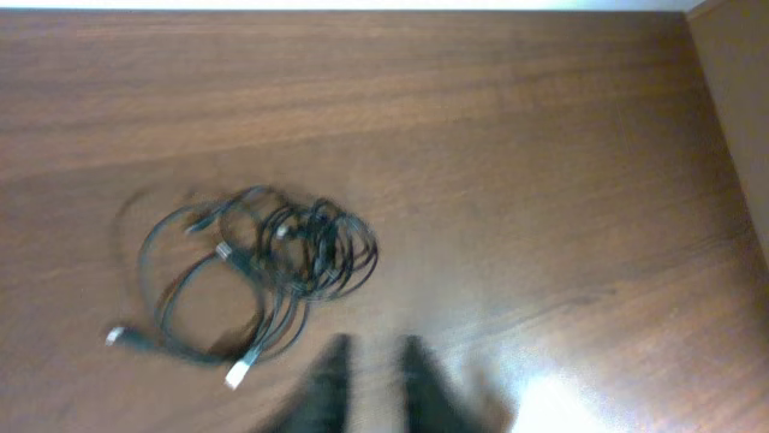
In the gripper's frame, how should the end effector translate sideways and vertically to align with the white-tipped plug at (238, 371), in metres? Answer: The gripper should go 0.133 m to the left and 0.209 m down.
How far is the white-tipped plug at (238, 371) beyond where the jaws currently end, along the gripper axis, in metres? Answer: 0.184 m in the pointing direction.
